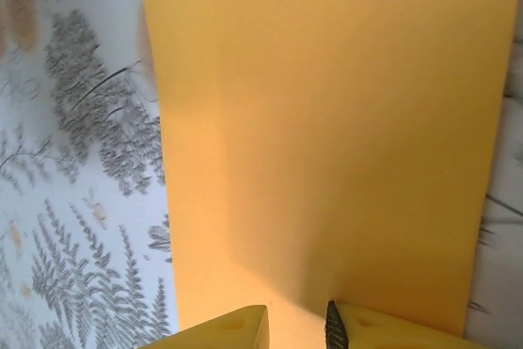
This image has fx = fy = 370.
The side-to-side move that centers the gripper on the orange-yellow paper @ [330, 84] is 6 millimeters to the right.
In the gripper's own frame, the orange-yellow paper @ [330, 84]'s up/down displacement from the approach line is 57 millimeters up.
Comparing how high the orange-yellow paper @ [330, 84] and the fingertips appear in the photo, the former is higher.
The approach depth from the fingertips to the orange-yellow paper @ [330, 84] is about 10 millimeters.
